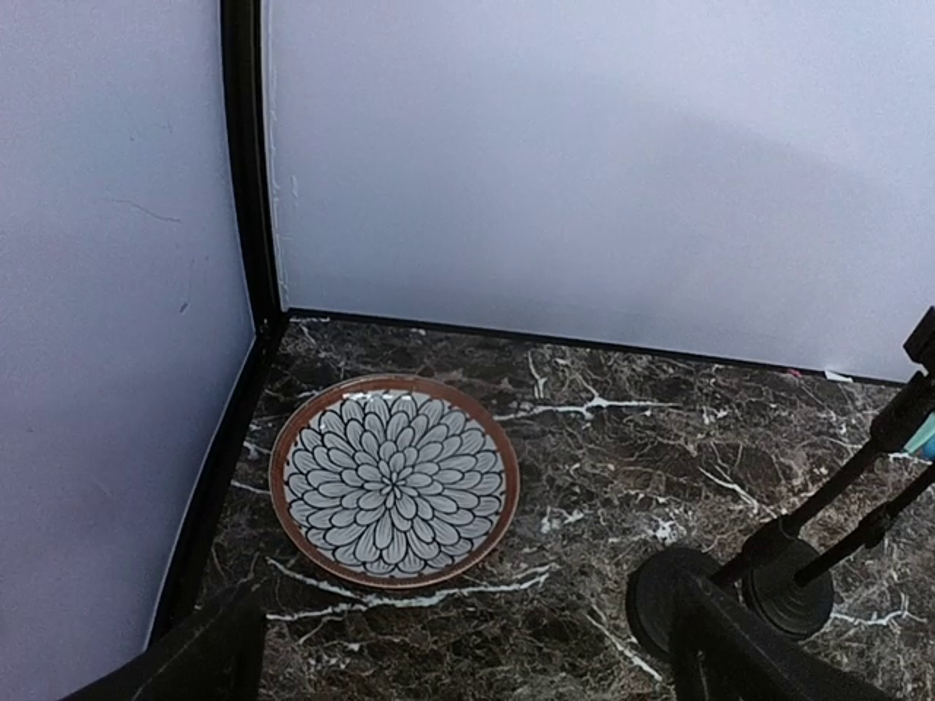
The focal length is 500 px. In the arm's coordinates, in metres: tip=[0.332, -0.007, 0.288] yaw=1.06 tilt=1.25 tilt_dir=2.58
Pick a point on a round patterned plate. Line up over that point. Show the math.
Round patterned plate: at (395, 473)
Where the gripper would land: below the picture
Error right in the picture ≈ -0.019 m
Error up in the picture ≈ 0.210 m
Picture right, in the arm's axes = (cos(yaw), sin(yaw)) = (cos(1.06), sin(1.06)) = (0.489, 0.872)
Picture up, in the arm's axes = (-sin(yaw), cos(yaw)) = (-0.872, 0.489)
Move = error right · picture right + error up · picture up = -0.019 · (0.489, 0.872) + 0.210 · (-0.872, 0.489) = (-0.192, 0.086) m
New position = tip + move = (0.332, -0.007) + (-0.192, 0.086) = (0.140, 0.079) m
Distance to move = √((-0.192)² + 0.086²) = 0.210 m
Lined up to begin with (within 0.02 m)? 0.210 ≥ 0.02, so no
